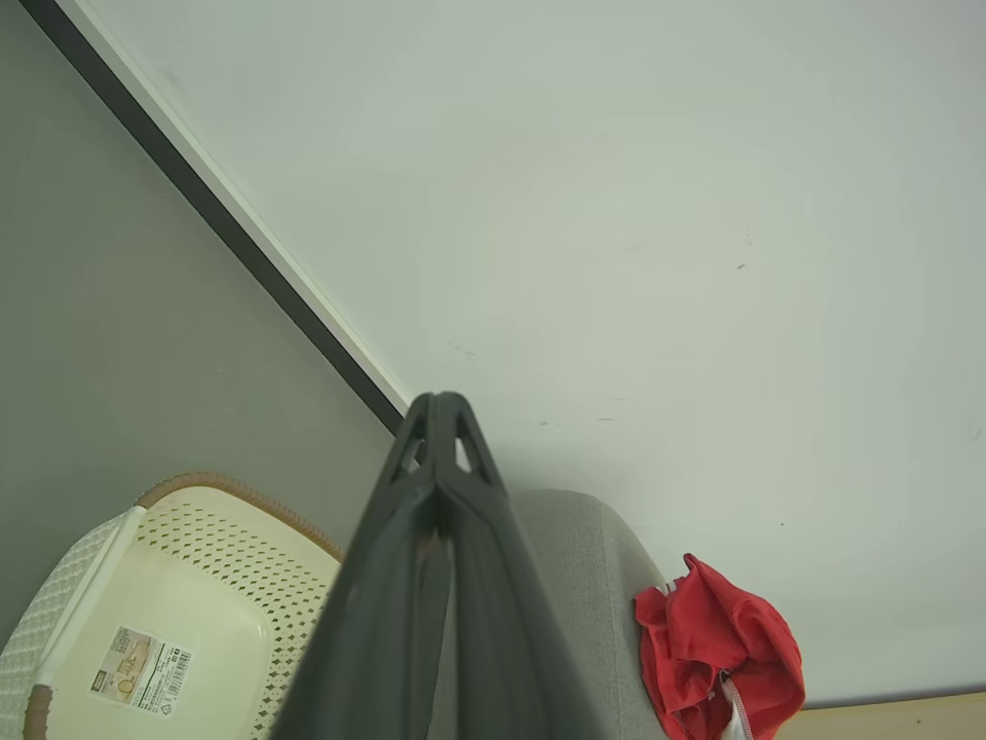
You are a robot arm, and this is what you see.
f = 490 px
The white barcode sticker @ (x=146, y=664): how wide?
[1] 0.08 meters [2] 0.04 meters [3] 0.16 meters
-> [1] 0.08 meters
Taking depth into account, what's the distance between the garment @ (x=716, y=638) and the tan strip @ (x=41, y=695)?
[1] 1.12 meters [2] 0.63 meters
-> [2] 0.63 meters
Which one is more in the foreground, the white barcode sticker @ (x=146, y=664) or the garment @ (x=716, y=638)?
[1] the white barcode sticker [2] the garment
-> [1] the white barcode sticker
